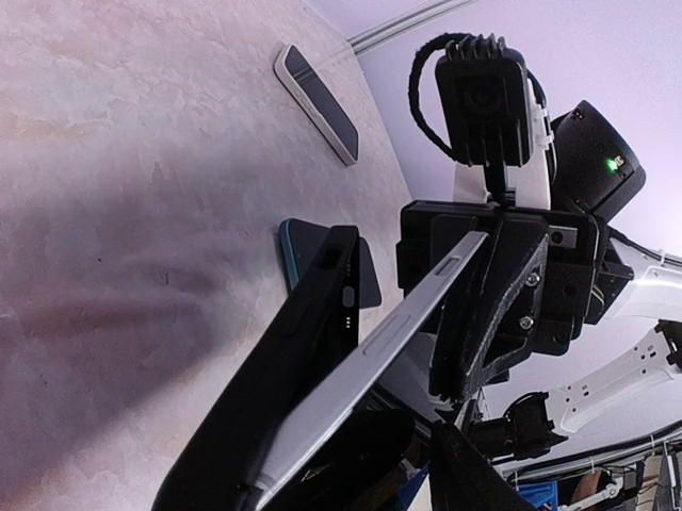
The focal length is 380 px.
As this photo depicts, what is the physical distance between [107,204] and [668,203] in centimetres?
82.2

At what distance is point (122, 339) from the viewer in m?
0.137

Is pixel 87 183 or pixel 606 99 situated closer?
pixel 87 183

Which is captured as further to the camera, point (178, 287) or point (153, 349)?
point (178, 287)

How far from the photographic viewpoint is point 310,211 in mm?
319

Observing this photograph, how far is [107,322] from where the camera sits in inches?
5.22

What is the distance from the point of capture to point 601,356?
606 millimetres

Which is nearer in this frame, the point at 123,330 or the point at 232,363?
the point at 123,330

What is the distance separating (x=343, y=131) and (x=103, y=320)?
351mm

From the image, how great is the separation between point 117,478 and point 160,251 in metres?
0.107

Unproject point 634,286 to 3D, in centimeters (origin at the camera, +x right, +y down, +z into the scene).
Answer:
(24.5, 2.6, 24.9)

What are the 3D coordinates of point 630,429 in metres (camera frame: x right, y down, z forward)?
(0.617, 0.371, 0.579)

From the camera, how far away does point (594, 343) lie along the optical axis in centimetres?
61.2

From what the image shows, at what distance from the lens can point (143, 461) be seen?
0.123m

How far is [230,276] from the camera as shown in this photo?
8.24 inches

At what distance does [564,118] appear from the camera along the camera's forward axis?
0.676 feet

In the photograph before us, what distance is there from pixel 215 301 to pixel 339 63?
1.648 ft
